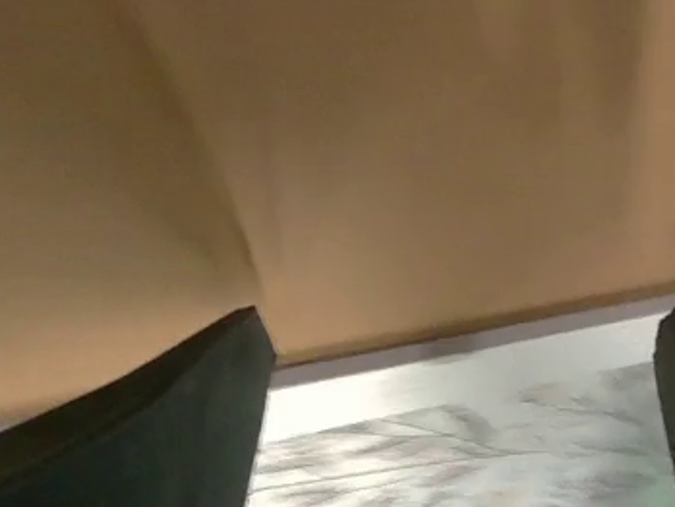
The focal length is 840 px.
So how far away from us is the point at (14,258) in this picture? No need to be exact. 16 centimeters.
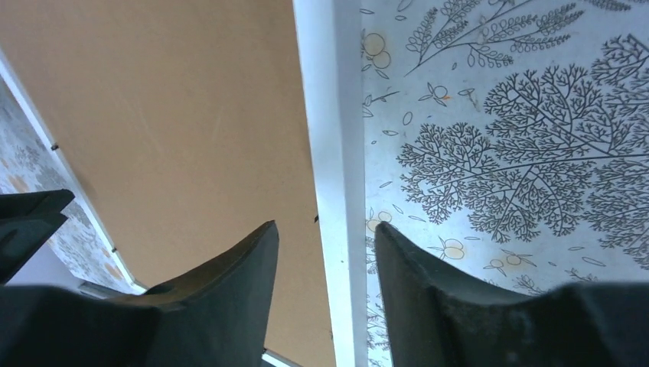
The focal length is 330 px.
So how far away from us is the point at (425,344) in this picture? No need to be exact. 7 centimeters.
